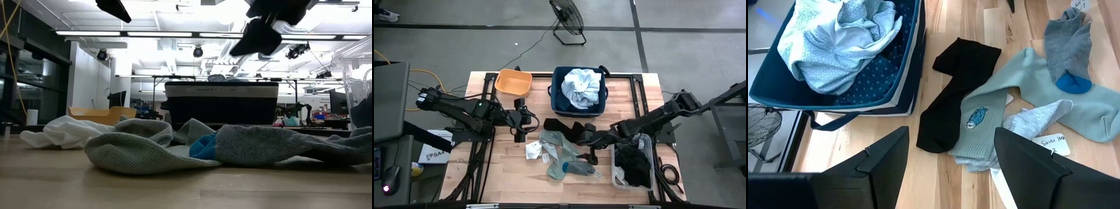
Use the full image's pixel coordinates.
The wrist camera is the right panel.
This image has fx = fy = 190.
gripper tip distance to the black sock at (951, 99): 9.4 inches
